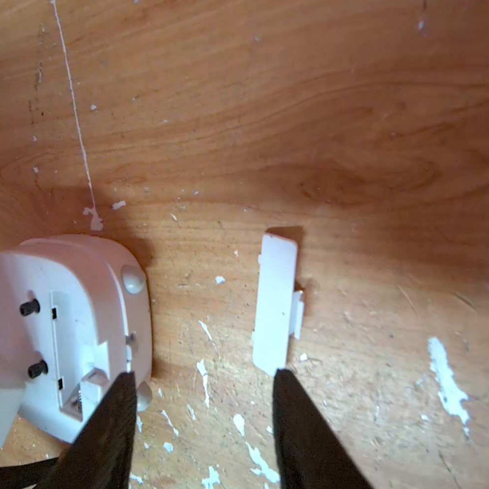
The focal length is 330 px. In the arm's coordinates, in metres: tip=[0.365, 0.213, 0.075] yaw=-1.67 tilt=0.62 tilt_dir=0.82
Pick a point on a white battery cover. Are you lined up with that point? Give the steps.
White battery cover: pixel (278, 301)
Spot straight below the gripper: (272, 315)
Gap right in the image ≈ 0.002 m
Gap up in the image ≈ 0.006 m
Image right, in the arm's axes = (cos(yaw), sin(yaw)) = (cos(-1.67), sin(-1.67)) = (-0.099, -0.995)
Image up, in the arm's axes = (-sin(yaw), cos(yaw)) = (0.995, -0.099)
Move = gap right × image right + gap up × image up = 0.002 × (-0.099, -0.995) + 0.006 × (0.995, -0.099) = (0.006, -0.003) m
Goal = tip + move = (0.365, 0.213) + (0.006, -0.003) = (0.371, 0.210) m
Length of the move = √(0.006² + (-0.003)²) = 0.007 m
Lined up (within 0.02 m)? 0.007 < 0.02, so yes
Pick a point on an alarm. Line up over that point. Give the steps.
Alarm: pixel (70, 281)
Spot straight below the gripper: (272, 315)
Gap right in the image ≈ -0.084 m
Gap up in the image ≈ 0.010 m
Image right, in the arm's axes = (cos(yaw), sin(yaw)) = (cos(-1.67), sin(-1.67)) = (-0.099, -0.995)
Image up, in the arm's axes = (-sin(yaw), cos(yaw)) = (0.995, -0.099)
Move = gap right × image right + gap up × image up = -0.084 × (-0.099, -0.995) + 0.010 × (0.995, -0.099) = (0.018, 0.083) m
Goal = tip + move = (0.365, 0.213) + (0.018, 0.083) = (0.383, 0.296) m
Length of the move = √(0.018² + 0.083²) = 0.085 m
Already lined up (within 0.02 m)? 0.085 ≥ 0.02, so no
